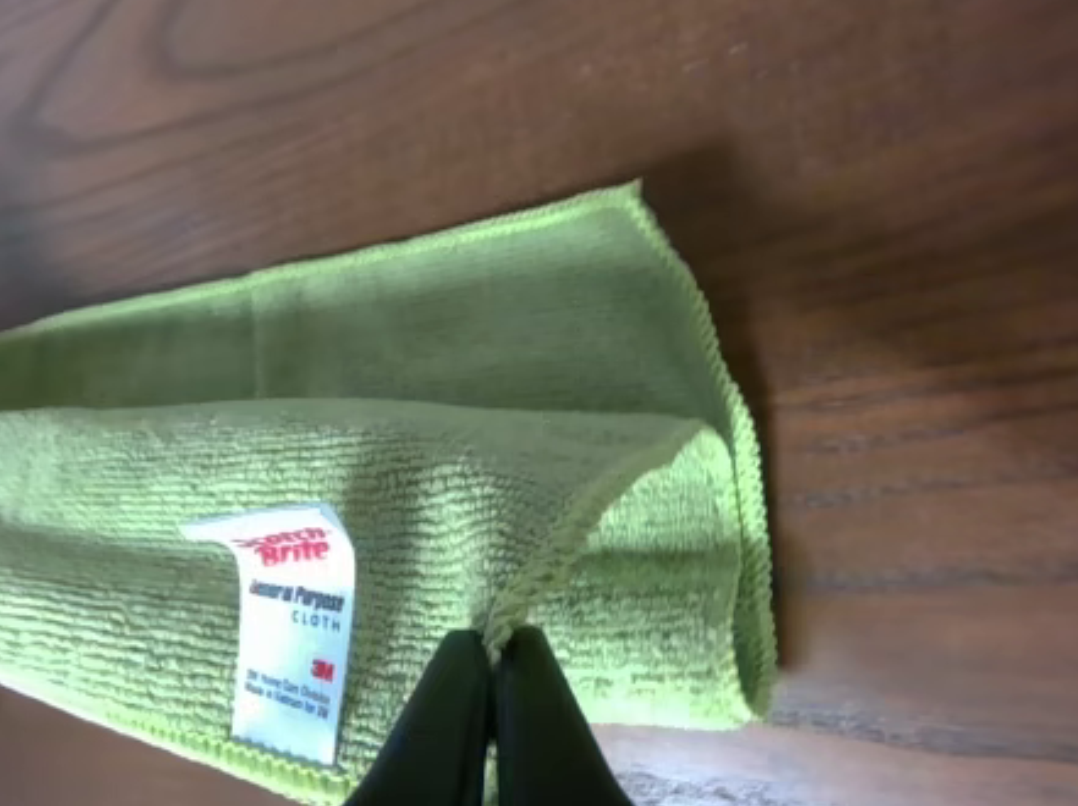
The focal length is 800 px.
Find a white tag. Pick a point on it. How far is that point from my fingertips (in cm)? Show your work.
Where the fingertips would meet: at (484, 688), depth ≈ 9.5 cm
White tag: at (294, 631), depth ≈ 15.9 cm
Ahead = object depth - fingertip depth = 15.9 - 9.5 = 6.4 cm
Right of the fingertips ≈ -3.8 cm
Down from the fingertips ≈ 1.2 cm
Distance = √(ahead² + right² + down²) = √(6.4² + (-3.8)² + 1.2²) = 7.5 cm
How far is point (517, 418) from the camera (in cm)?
17.1
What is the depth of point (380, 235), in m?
0.23
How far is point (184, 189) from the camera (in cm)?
27.7
